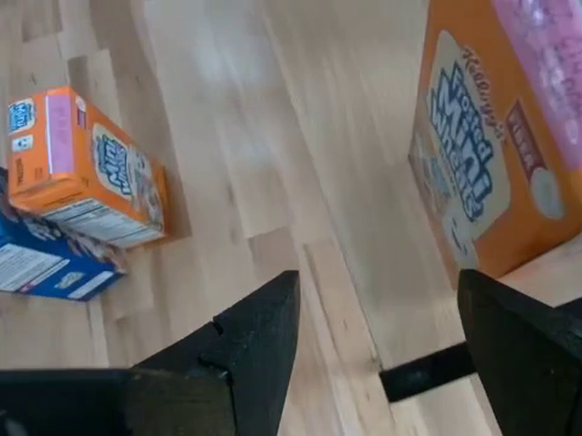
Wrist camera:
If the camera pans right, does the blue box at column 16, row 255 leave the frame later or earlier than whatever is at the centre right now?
earlier
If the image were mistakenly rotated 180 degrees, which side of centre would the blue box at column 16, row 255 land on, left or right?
right
